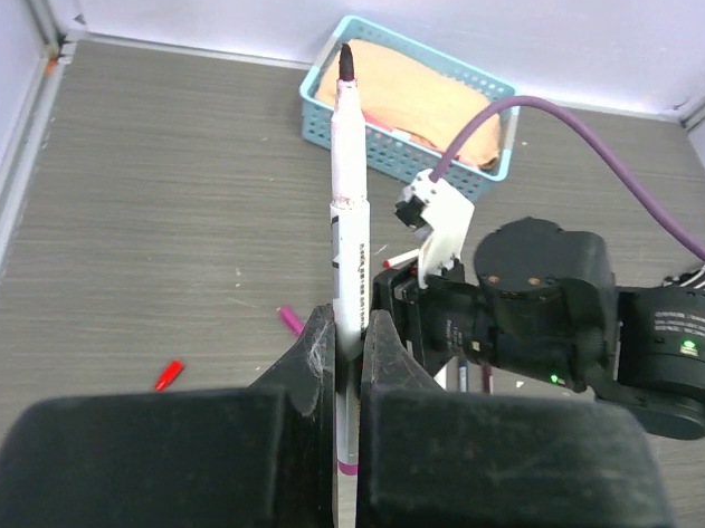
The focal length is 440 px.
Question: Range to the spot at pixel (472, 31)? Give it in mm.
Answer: Around 705 millimetres

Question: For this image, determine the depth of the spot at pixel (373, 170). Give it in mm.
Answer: Around 639 millimetres

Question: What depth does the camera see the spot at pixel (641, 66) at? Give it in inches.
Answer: Around 31.2 inches

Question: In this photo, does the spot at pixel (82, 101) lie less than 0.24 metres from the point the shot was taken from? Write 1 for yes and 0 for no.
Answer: 0

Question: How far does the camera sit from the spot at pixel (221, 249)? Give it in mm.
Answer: Around 529 millimetres

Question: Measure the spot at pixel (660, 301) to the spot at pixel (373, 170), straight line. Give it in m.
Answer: Around 0.438 metres

